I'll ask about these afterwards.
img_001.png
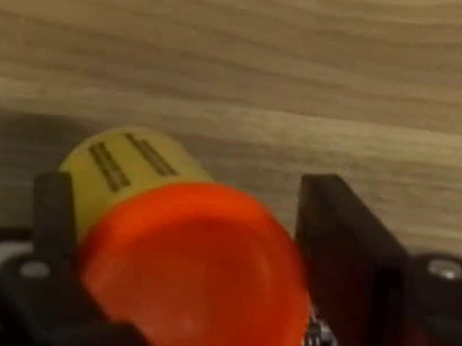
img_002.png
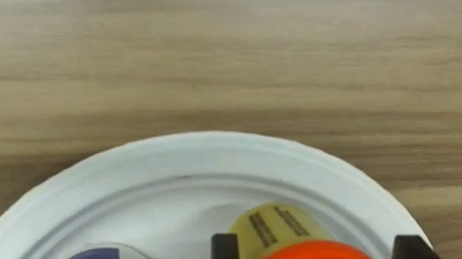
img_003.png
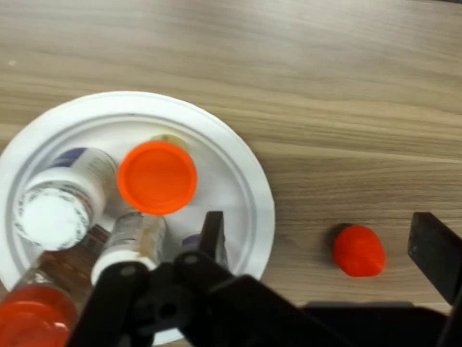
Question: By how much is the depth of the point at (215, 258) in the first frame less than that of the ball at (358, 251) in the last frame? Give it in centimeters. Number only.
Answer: 11.9

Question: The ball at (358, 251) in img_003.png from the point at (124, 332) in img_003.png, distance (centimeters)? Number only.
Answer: 24.2

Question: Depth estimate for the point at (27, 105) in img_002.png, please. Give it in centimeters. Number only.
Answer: 21.5

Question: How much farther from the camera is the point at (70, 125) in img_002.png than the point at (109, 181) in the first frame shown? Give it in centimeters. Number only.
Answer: 4.4

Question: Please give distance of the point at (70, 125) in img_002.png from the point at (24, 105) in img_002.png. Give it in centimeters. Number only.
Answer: 1.8

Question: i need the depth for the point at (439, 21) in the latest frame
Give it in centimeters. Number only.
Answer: 27.5

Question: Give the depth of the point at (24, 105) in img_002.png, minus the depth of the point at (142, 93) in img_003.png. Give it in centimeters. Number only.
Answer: -3.6

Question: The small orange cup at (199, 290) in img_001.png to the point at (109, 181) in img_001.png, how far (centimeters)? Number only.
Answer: 2.8

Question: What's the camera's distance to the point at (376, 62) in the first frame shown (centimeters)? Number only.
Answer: 27.0

